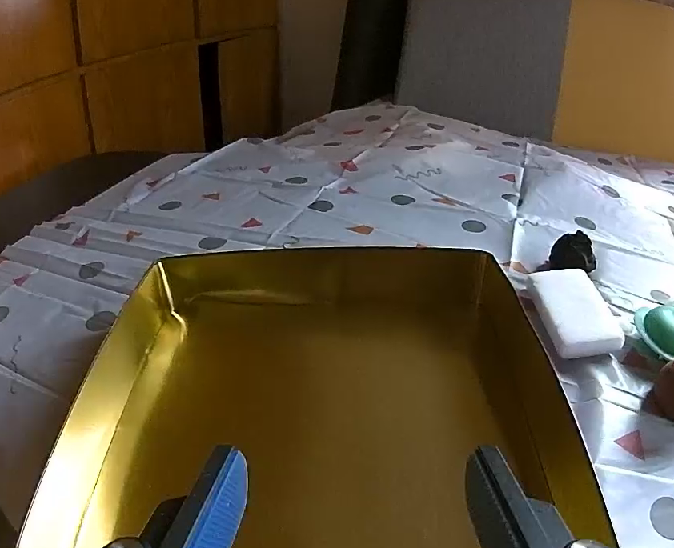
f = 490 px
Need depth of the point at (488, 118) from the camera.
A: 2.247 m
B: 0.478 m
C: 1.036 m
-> C
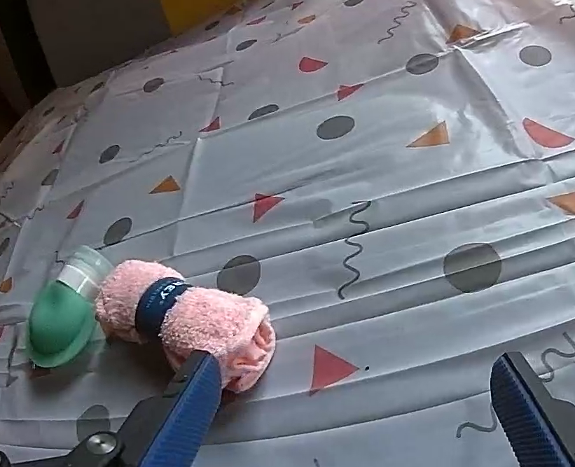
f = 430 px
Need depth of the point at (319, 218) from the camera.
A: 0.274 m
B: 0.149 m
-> A
